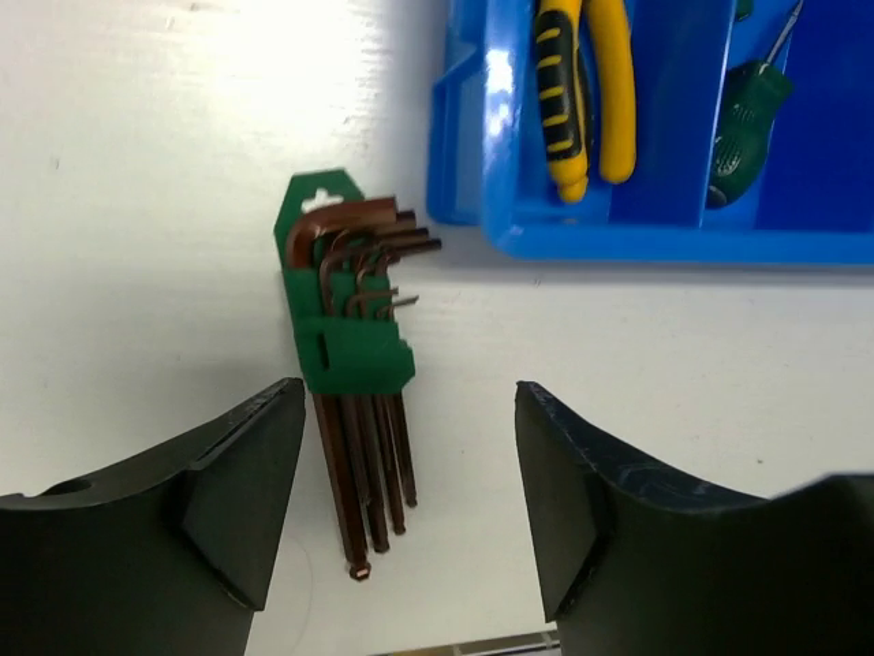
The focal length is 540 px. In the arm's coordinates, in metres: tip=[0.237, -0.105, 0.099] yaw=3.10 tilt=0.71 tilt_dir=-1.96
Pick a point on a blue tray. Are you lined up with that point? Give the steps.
Blue tray: pixel (806, 212)
Where the gripper would land if lowered vertically: (363, 336)
Offset right in the image ≈ 0.194 m
Offset up in the image ≈ 0.050 m
Image right, in the arm's axes = (cos(yaw), sin(yaw)) = (cos(3.10), sin(3.10)) = (-0.999, 0.042)
Image up, in the arm's axes = (-sin(yaw), cos(yaw)) = (-0.042, -0.999)
Move = offset right × image right + offset up × image up = 0.194 × (-0.999, 0.042) + 0.050 × (-0.042, -0.999) = (-0.196, -0.042) m
Goal = tip + move = (0.237, -0.105) + (-0.196, -0.042) = (0.041, -0.147) m
Distance to move = √((-0.196)² + (-0.042)²) = 0.200 m
Lined up (within 0.02 m)? 0.200 ≥ 0.02, so no
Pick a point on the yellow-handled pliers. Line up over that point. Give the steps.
Yellow-handled pliers: pixel (563, 82)
Where the gripper would land if lowered vertically: (363, 336)
Offset right in the image ≈ 0.066 m
Offset up in the image ≈ 0.094 m
Image right, in the arm's axes = (cos(yaw), sin(yaw)) = (cos(3.10), sin(3.10)) = (-0.999, 0.042)
Image up, in the arm's axes = (-sin(yaw), cos(yaw)) = (-0.042, -0.999)
Move = offset right × image right + offset up × image up = 0.066 × (-0.999, 0.042) + 0.094 × (-0.042, -0.999) = (-0.070, -0.091) m
Goal = tip + move = (0.237, -0.105) + (-0.070, -0.091) = (0.167, -0.196) m
Distance to move = √((-0.070)² + (-0.091)²) = 0.115 m
Already lined up (within 0.02 m)? 0.115 ≥ 0.02, so no
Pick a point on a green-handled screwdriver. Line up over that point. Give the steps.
Green-handled screwdriver: pixel (757, 92)
Where the gripper would land if lowered vertically: (363, 336)
Offset right in the image ≈ 0.163 m
Offset up in the image ≈ 0.099 m
Image right, in the arm's axes = (cos(yaw), sin(yaw)) = (cos(3.10), sin(3.10)) = (-0.999, 0.042)
Image up, in the arm's axes = (-sin(yaw), cos(yaw)) = (-0.042, -0.999)
Move = offset right × image right + offset up × image up = 0.163 × (-0.999, 0.042) + 0.099 × (-0.042, -0.999) = (-0.167, -0.092) m
Goal = tip + move = (0.237, -0.105) + (-0.167, -0.092) = (0.070, -0.197) m
Distance to move = √((-0.167)² + (-0.092)²) = 0.191 m
Already lined up (within 0.02 m)? 0.191 ≥ 0.02, so no
